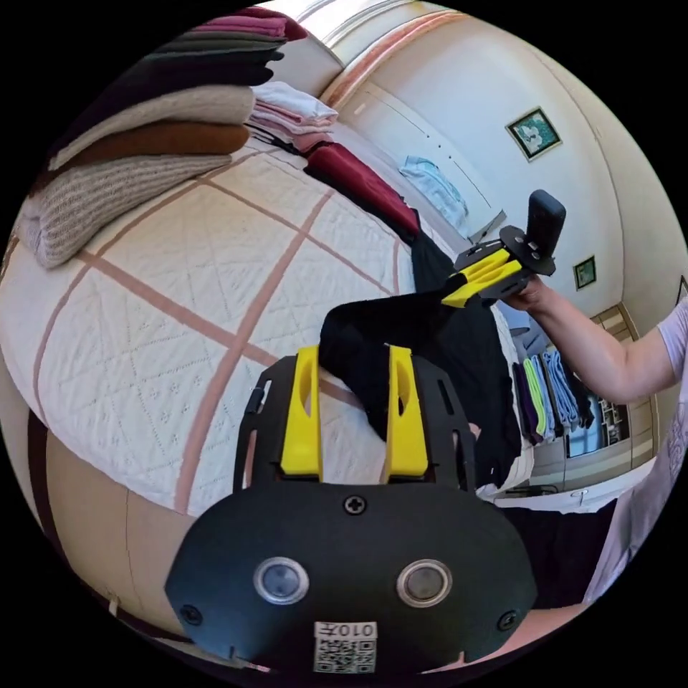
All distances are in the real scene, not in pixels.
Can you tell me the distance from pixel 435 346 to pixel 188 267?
381mm

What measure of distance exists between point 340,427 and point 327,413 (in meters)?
0.02

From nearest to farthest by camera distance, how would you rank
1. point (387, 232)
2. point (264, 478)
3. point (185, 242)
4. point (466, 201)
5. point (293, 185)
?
1. point (264, 478)
2. point (185, 242)
3. point (293, 185)
4. point (387, 232)
5. point (466, 201)

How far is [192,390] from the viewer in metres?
0.13

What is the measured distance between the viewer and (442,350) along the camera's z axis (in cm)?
35.9

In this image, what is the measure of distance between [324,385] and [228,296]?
5.24 inches

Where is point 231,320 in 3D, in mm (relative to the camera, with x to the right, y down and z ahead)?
(-109, -28, 170)

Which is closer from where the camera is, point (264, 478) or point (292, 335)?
point (264, 478)

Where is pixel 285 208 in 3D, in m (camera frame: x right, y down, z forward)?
(-0.101, -0.232, 0.269)

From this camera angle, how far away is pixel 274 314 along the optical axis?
198 mm

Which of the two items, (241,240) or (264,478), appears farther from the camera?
(241,240)

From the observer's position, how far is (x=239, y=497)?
0.05 meters

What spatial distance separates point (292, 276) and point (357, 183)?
34.9cm

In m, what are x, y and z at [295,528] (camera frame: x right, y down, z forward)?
(-0.014, 0.047, 0.040)

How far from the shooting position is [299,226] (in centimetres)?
27.1

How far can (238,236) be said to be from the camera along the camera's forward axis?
203 mm

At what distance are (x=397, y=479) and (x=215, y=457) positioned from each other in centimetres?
14.4

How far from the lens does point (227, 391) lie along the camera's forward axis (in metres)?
0.15

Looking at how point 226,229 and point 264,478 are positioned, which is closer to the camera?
point 264,478

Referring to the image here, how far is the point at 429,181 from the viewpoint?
1.15m

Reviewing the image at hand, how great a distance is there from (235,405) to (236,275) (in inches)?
5.30

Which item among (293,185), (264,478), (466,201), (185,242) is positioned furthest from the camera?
(466,201)

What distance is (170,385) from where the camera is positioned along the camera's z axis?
12.2 cm
